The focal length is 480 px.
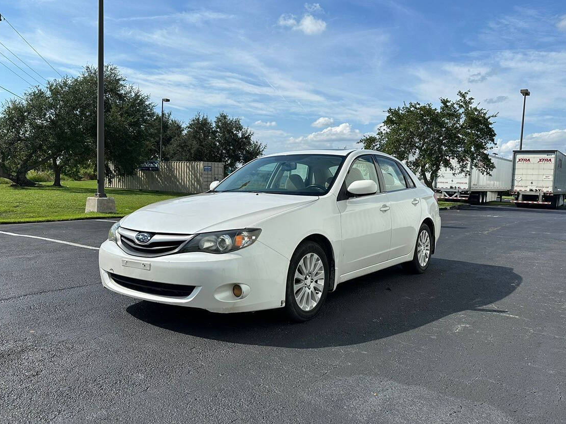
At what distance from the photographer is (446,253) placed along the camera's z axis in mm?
8967

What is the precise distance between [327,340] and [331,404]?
3.67ft

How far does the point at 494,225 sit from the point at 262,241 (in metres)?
13.4

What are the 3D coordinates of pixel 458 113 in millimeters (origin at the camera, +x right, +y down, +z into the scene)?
(9878, -5576, 27647)

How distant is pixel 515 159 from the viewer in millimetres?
31152

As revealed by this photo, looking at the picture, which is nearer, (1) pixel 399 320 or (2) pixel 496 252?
(1) pixel 399 320

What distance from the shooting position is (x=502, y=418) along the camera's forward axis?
2811 millimetres

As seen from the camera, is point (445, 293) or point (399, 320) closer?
point (399, 320)

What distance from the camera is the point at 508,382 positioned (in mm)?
3302

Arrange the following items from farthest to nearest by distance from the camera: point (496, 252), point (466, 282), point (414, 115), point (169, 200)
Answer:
point (414, 115) > point (496, 252) > point (466, 282) > point (169, 200)

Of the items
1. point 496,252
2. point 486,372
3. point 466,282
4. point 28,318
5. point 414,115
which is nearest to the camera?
point 486,372

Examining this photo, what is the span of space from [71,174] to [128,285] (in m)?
38.7

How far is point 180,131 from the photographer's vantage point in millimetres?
51609

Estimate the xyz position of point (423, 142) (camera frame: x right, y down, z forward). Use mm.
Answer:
(7950, -3951, 27637)

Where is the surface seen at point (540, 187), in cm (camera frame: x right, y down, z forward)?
(1578, -147, 3008)

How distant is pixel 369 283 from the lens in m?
6.16

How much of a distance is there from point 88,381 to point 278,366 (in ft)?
4.21

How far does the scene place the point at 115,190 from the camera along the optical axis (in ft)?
116

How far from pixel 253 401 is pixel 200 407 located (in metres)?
0.32

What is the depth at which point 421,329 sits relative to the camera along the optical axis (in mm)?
4357

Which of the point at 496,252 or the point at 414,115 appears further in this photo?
the point at 414,115

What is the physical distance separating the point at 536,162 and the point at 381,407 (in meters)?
31.7

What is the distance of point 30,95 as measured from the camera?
33.2 meters
